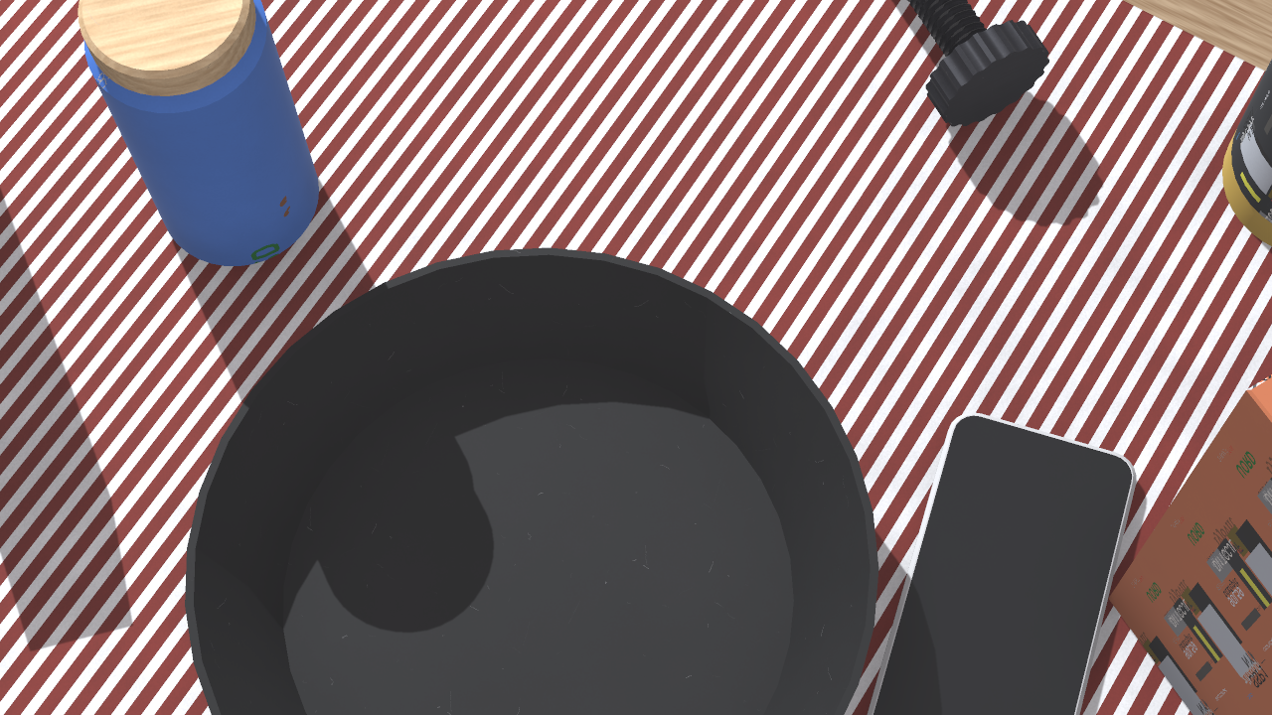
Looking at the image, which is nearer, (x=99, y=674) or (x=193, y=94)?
(x=193, y=94)

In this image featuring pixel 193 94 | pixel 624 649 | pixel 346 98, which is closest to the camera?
pixel 193 94

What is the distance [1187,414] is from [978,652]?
0.128 metres

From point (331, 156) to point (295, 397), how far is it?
0.123 metres

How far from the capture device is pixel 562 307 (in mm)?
787

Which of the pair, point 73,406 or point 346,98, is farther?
point 346,98

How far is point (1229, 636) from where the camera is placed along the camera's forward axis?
68.1 cm

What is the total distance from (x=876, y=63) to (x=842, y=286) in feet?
0.336

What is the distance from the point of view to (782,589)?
76.4 centimetres

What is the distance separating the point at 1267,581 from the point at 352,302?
0.335 m

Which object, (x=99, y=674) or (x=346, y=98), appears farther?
(x=346, y=98)

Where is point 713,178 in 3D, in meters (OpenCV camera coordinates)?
(0.031, -0.071, 0.837)

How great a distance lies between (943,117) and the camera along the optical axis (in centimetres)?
82.7

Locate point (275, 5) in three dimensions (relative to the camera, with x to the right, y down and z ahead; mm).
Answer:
(-149, -146, 872)

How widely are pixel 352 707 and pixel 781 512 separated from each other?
17.1cm

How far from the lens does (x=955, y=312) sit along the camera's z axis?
81.2 cm

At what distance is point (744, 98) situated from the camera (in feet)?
2.792

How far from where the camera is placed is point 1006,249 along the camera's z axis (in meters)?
0.822

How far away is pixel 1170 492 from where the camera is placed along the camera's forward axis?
2.564ft

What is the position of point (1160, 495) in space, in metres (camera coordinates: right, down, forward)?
(0.195, 0.051, 0.781)

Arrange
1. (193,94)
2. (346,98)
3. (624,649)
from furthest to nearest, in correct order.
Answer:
(346,98) → (624,649) → (193,94)

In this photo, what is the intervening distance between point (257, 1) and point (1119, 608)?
374 millimetres

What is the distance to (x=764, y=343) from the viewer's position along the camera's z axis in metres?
0.760
